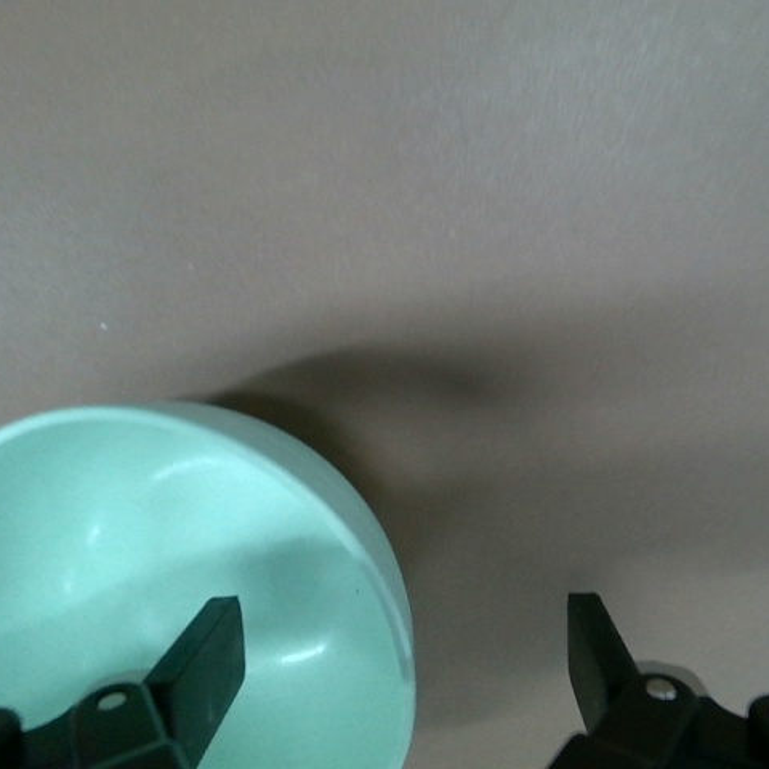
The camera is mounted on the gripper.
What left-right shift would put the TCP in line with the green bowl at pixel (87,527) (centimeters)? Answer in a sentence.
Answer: The left/right gap between the gripper fingers and the green bowl at pixel (87,527) measures 9.8 cm left.
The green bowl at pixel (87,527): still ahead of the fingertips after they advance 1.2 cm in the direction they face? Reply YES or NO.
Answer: YES
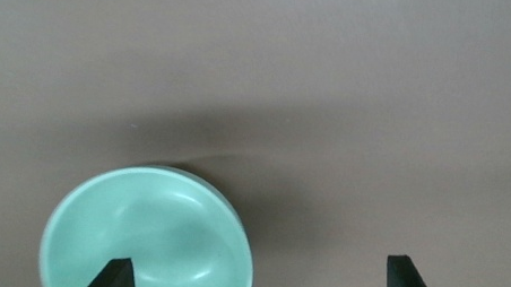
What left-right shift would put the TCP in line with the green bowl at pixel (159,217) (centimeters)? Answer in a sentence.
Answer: The left/right gap between the gripper fingers and the green bowl at pixel (159,217) measures 8.1 cm left.
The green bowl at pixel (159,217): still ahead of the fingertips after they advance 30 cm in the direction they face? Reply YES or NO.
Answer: NO
